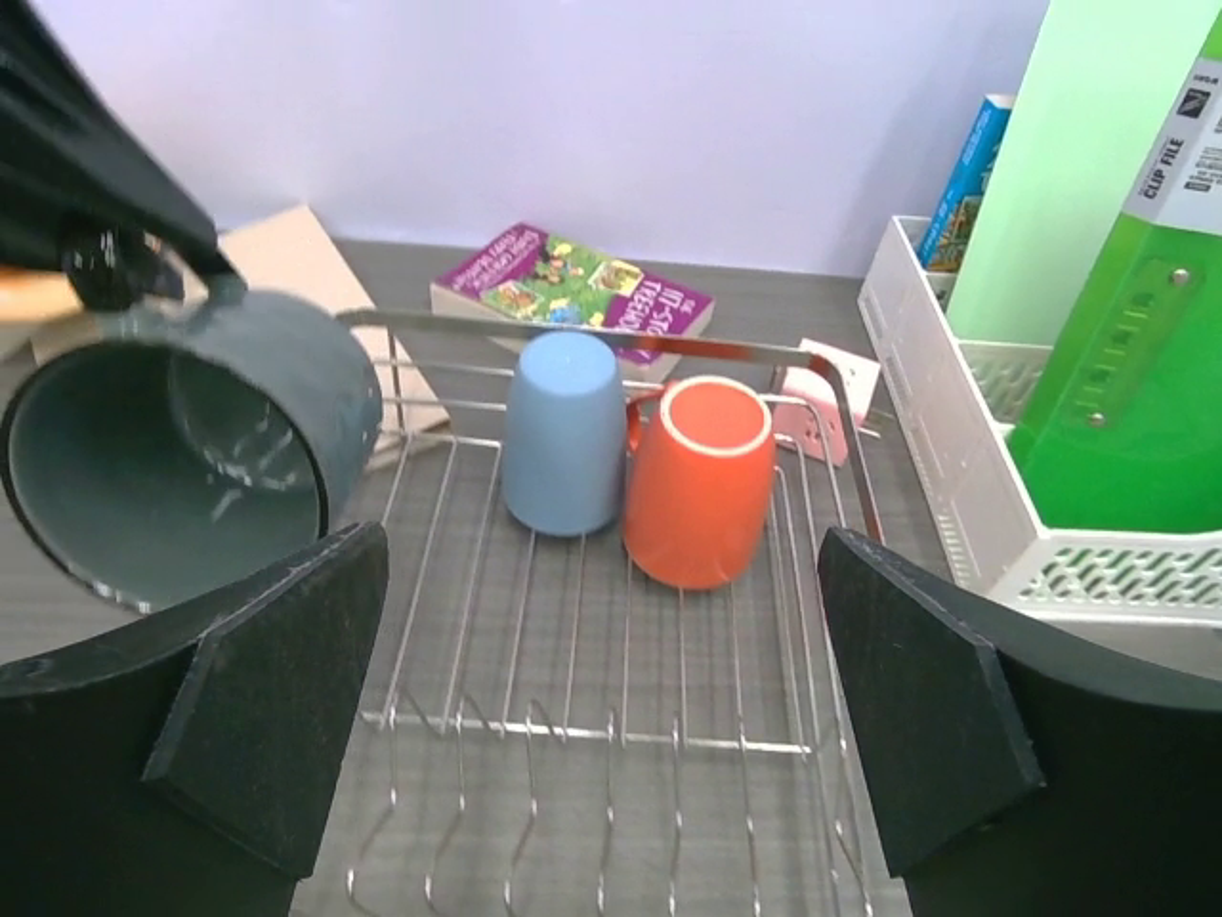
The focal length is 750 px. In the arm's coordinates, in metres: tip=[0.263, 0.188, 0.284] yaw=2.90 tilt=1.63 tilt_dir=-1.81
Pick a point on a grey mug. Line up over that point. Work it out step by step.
Grey mug: pixel (188, 447)
Where the gripper would land: (584, 895)
Gap right in the image ≈ -0.138 m
Gap up in the image ≈ 0.082 m
Image right, in the arm's axes = (cos(yaw), sin(yaw)) = (cos(2.90), sin(2.90)) = (-0.971, 0.239)
Image up, in the arm's axes = (-sin(yaw), cos(yaw)) = (-0.239, -0.971)
Move = gap right · image right + gap up · image up = -0.138 · (-0.971, 0.239) + 0.082 · (-0.239, -0.971) = (0.114, -0.113) m
Target = tip + move = (0.263, 0.188) + (0.114, -0.113) = (0.377, 0.075) m
Length of the move = √(0.114² + (-0.113)²) = 0.161 m
Already lined up (within 0.02 m)? 0.161 ≥ 0.02, so no
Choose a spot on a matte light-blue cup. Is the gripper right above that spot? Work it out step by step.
Matte light-blue cup: pixel (566, 419)
Where the gripper would land: (584, 895)
Gap right in the image ≈ -0.018 m
Gap up in the image ≈ 0.192 m
Image right, in the arm's axes = (cos(yaw), sin(yaw)) = (cos(2.90), sin(2.90)) = (-0.971, 0.239)
Image up, in the arm's axes = (-sin(yaw), cos(yaw)) = (-0.239, -0.971)
Move = gap right · image right + gap up · image up = -0.018 · (-0.971, 0.239) + 0.192 · (-0.239, -0.971) = (-0.028, -0.191) m
Target = tip + move = (0.263, 0.188) + (-0.028, -0.191) = (0.235, -0.003) m
Length of the move = √((-0.028)² + (-0.191)²) = 0.193 m
Lined up (within 0.02 m)? 0.193 ≥ 0.02, so no
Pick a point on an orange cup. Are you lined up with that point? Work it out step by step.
Orange cup: pixel (707, 449)
Where the gripper would land: (584, 895)
Gap right in the image ≈ 0.053 m
Gap up in the image ≈ 0.164 m
Image right, in the arm's axes = (cos(yaw), sin(yaw)) = (cos(2.90), sin(2.90)) = (-0.971, 0.239)
Image up, in the arm's axes = (-sin(yaw), cos(yaw)) = (-0.239, -0.971)
Move = gap right · image right + gap up · image up = 0.053 · (-0.971, 0.239) + 0.164 · (-0.239, -0.971) = (-0.091, -0.147) m
Target = tip + move = (0.263, 0.188) + (-0.091, -0.147) = (0.172, 0.041) m
Length of the move = √((-0.091)² + (-0.147)²) = 0.173 m
Lined up (within 0.02 m)? 0.173 ≥ 0.02, so no
